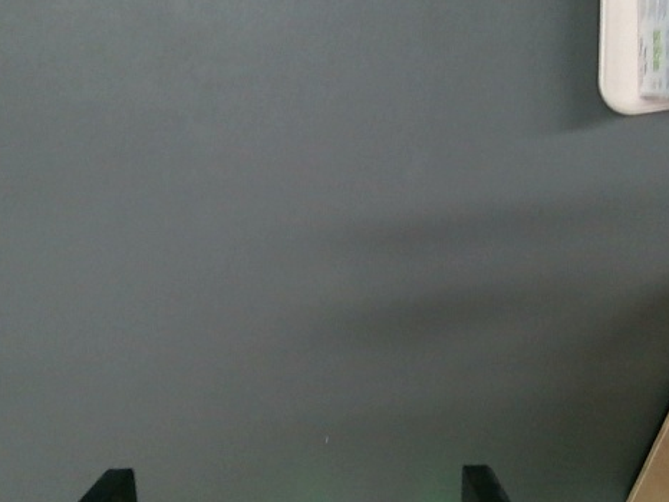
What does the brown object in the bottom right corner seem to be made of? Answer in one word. Cardboard
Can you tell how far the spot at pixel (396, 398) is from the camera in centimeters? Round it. 63 cm
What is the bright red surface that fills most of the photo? The surface filling most of the photo is grey, not bright red.
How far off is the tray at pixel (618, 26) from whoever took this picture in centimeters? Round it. 52 cm
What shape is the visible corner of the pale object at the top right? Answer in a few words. A rounded corner
